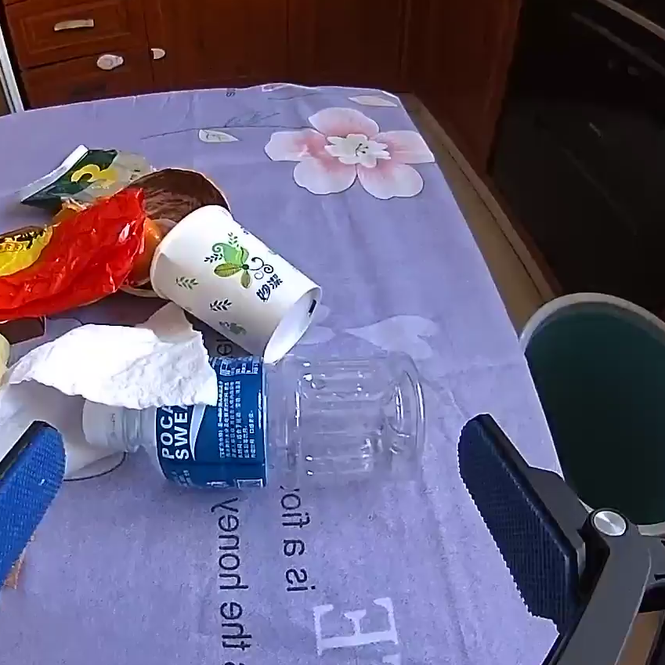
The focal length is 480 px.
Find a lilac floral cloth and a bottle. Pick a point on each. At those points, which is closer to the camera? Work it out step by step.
Lilac floral cloth: at (283, 623), depth ≈ 18.2 cm
Bottle: at (323, 421), depth ≈ 25.6 cm
Compare the depths: 18.2 < 25.6
Closer: lilac floral cloth
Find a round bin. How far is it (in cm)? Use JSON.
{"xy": [627, 397], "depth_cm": 38.7}
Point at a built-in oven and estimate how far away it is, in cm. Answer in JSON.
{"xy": [641, 92], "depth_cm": 50.0}
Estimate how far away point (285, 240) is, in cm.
35.8
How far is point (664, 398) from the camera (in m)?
0.34
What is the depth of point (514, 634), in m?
0.16
